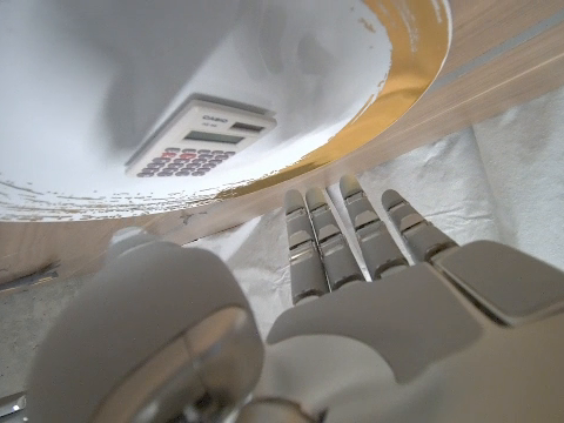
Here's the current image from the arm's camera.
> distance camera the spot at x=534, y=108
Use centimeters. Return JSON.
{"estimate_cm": 33.8}
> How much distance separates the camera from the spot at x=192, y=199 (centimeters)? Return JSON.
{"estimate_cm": 28.3}
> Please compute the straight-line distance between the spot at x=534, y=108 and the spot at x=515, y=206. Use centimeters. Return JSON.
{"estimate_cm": 12.9}
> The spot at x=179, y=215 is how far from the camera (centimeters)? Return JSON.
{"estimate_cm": 39.7}
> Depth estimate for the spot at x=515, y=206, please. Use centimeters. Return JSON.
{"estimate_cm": 36.2}
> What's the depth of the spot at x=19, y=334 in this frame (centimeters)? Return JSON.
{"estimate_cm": 68.3}
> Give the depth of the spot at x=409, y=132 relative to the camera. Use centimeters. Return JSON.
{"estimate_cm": 31.4}
